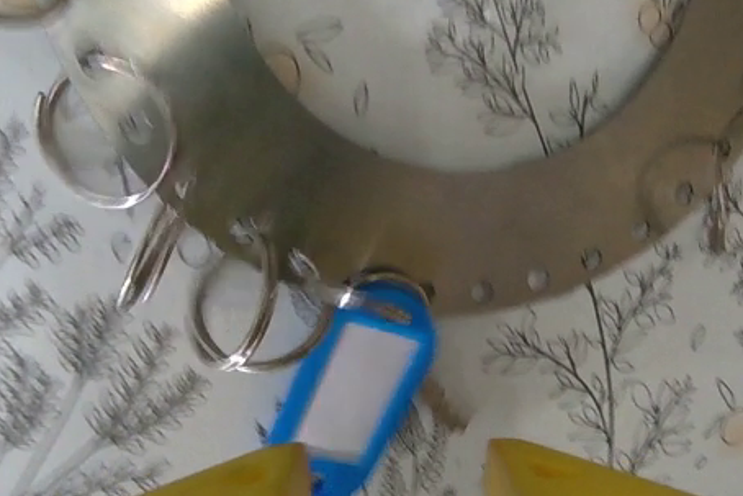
(1) What's the horizontal offset of the blue plastic-tagged key from the tool tip in this view?
Solution: 0.8 centimeters to the left
(2) How much more must the gripper move forward for its fingers to be level with the blue plastic-tagged key?
Solution: around 1.8 centimeters
